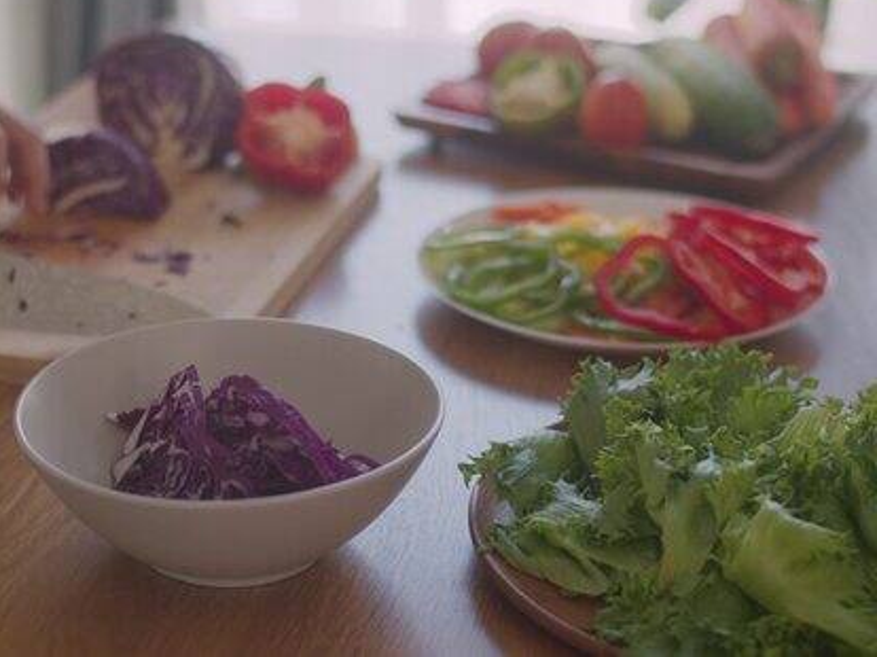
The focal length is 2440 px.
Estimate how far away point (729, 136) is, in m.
1.649
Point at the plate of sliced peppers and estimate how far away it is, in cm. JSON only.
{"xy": [628, 268], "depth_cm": 142.4}
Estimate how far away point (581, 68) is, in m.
1.685
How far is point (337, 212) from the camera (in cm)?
157.4
